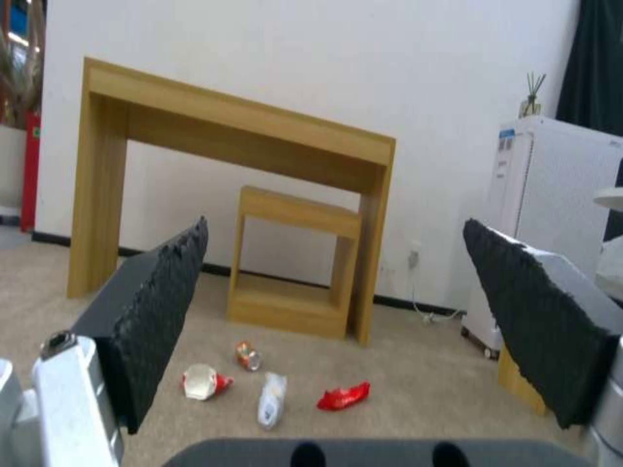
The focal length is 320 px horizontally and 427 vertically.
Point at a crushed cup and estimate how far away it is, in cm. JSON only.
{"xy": [202, 382], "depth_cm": 97.2}
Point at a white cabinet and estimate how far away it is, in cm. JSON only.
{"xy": [545, 214], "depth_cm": 163.2}
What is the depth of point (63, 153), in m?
1.84
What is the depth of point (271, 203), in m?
1.44
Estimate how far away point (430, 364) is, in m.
1.52
